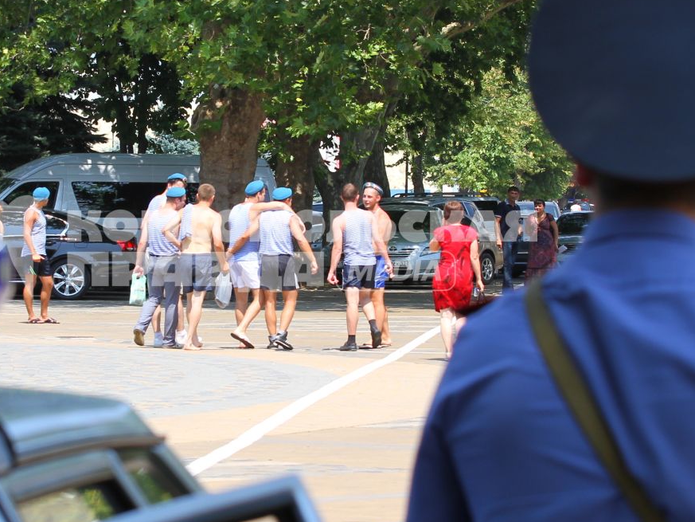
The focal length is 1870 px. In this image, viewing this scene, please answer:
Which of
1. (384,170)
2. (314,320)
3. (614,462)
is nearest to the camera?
(614,462)

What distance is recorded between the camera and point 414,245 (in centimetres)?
3464

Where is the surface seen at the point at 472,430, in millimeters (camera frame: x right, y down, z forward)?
(136, 185, 2053)

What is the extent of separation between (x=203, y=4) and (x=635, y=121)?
2413 centimetres

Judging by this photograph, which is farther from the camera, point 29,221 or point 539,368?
point 29,221

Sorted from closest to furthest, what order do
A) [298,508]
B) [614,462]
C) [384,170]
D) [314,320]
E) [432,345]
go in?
[614,462]
[298,508]
[432,345]
[314,320]
[384,170]

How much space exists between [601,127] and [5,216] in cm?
2911

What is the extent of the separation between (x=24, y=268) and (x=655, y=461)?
25.7 meters

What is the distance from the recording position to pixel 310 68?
26.5 m

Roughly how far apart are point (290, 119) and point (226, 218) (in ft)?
8.30

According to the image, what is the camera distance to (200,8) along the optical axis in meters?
25.9

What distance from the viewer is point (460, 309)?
7.65 feet

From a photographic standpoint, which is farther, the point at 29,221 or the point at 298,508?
the point at 29,221

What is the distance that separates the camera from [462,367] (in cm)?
208

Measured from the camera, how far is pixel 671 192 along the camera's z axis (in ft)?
6.85

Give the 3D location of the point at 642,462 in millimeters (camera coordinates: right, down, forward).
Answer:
(304, 208, 1954)

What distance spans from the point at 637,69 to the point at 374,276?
1807 cm

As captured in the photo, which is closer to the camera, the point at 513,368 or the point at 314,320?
the point at 513,368

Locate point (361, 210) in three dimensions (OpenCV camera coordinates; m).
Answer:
(0.15, -0.55, 20.51)

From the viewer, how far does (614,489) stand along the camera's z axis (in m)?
1.97

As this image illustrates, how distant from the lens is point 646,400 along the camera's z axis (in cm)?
197

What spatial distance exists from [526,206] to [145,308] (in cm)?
2967

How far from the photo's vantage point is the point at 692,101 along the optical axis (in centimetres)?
208
